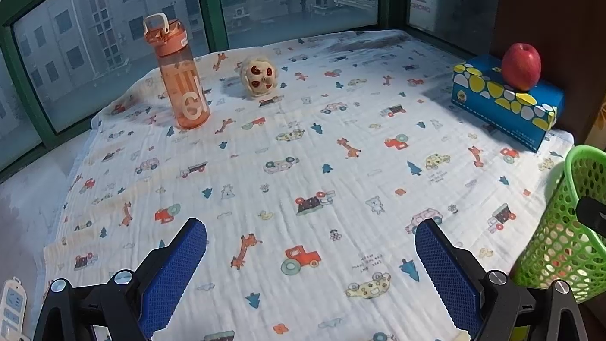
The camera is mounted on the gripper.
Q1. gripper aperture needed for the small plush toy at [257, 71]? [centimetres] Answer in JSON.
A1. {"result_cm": 7.7}

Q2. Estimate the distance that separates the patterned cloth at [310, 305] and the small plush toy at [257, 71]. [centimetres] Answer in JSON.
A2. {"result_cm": 44.3}

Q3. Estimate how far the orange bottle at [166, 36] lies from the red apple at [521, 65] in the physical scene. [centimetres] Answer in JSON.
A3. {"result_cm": 60.7}

